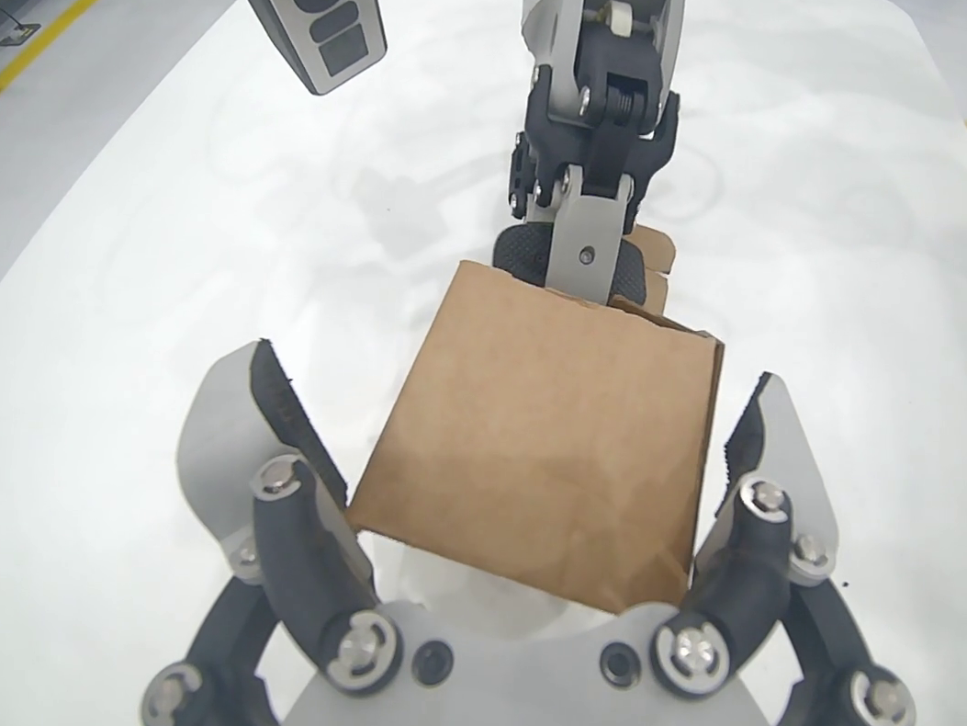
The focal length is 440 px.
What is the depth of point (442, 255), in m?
0.232
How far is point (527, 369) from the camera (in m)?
0.116
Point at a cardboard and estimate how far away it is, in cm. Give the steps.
Location: (543, 446)
Opposite edges: (403, 386), (700, 484)
Apparent span = √((700 - 403)² + (484 - 386)²) = 313 px
Physical span ≈ 7.9 cm
Distance = focal length × physical span / apparent span = 440 × 7.9 / 313 = 11.1 cm
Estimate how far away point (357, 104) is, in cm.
27.6
